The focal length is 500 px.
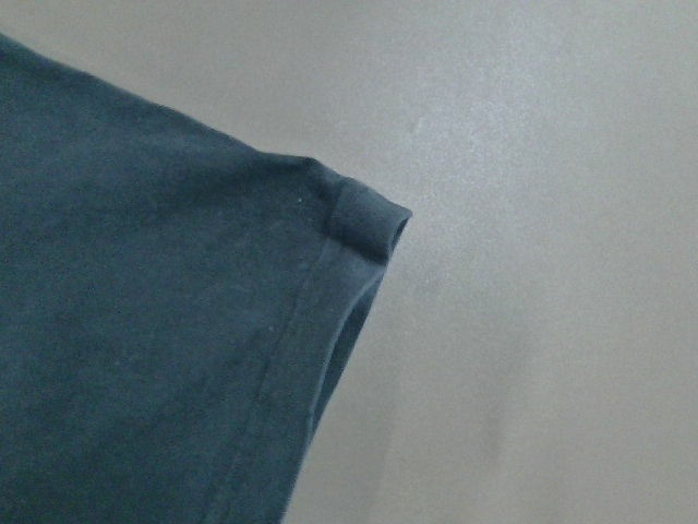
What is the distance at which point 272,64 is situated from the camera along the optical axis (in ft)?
0.60

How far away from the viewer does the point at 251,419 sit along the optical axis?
0.15 meters

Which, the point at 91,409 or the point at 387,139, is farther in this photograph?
the point at 387,139

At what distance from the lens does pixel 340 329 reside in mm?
165

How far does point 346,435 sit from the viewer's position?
0.551 ft

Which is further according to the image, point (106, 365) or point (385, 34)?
point (385, 34)

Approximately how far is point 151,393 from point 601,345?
0.530ft

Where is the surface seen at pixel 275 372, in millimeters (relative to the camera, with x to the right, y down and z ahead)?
(-23, 35, 158)

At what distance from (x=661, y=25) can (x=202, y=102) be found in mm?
203

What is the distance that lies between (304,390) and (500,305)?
79 millimetres

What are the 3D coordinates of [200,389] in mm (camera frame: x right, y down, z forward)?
(-45, 39, 152)

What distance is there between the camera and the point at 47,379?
0.471 ft

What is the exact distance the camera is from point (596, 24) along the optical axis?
8.54 inches

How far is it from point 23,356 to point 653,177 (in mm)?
239

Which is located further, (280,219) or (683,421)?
(683,421)

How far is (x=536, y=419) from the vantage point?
0.601 feet

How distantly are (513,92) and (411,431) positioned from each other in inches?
5.39

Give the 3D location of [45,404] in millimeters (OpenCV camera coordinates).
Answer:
(-86, 41, 142)

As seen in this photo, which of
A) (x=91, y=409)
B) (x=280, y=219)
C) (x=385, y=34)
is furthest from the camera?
(x=385, y=34)

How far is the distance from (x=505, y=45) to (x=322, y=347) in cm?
14.3

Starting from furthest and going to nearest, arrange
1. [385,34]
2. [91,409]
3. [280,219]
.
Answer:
[385,34] > [280,219] > [91,409]

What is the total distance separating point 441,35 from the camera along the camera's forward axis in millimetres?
199

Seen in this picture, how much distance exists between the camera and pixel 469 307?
0.18 m
